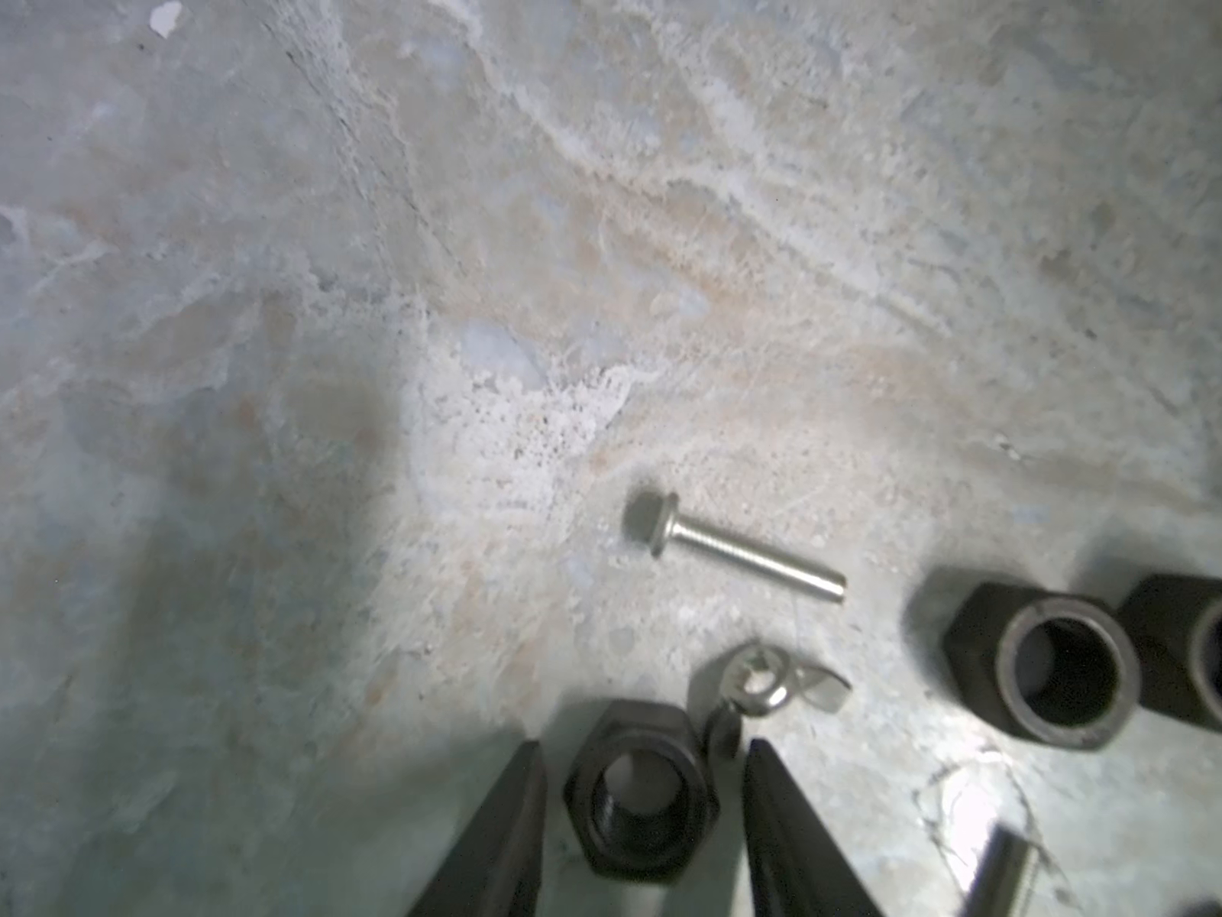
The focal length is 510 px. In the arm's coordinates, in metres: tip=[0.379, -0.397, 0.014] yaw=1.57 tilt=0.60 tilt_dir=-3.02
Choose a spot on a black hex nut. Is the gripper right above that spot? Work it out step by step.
Black hex nut: at (640, 793)
Going straight down, the gripper lands at: (639, 753)
Gap right in the picture ≈ 0.000 m
Gap up in the picture ≈ -0.006 m
Picture right, in the arm's axes = (cos(yaw), sin(yaw)) = (cos(1.57), sin(1.57)) = (0.001, 1.000)
Picture up, in the arm's axes = (-sin(yaw), cos(yaw)) = (-1.000, 0.001)
Move = gap right × picture right + gap up × picture up = 0.000 × (0.001, 1.000) + (-0.006) × (-1.000, 0.001) = (0.006, 0.000) m
Goal = tip + move = (0.379, -0.397) + (0.006, 0.000) = (0.385, -0.397) m
Distance to move = √(0.006² + 0.000²) = 0.006 m
Lined up (within 0.02 m)? 0.006 < 0.02, so yes
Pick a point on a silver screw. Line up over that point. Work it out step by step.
Silver screw: at (738, 547)
Going straight down, the gripper lands at: (639, 753)
Gap right in the picture ≈ 0.019 m
Gap up in the picture ≈ 0.036 m
Picture right, in the arm's axes = (cos(yaw), sin(yaw)) = (cos(1.57), sin(1.57)) = (0.001, 1.000)
Picture up, in the arm's axes = (-sin(yaw), cos(yaw)) = (-1.000, 0.001)
Move = gap right × picture right + gap up × picture up = 0.019 × (0.001, 1.000) + 0.036 × (-1.000, 0.001) = (-0.036, 0.019) m
Goal = tip + move = (0.379, -0.397) + (-0.036, 0.019) = (0.343, -0.378) m
Distance to move = √((-0.036)² + 0.019²) = 0.041 m
Lined up already (within 0.02 m)? 0.041 ≥ 0.02, so no
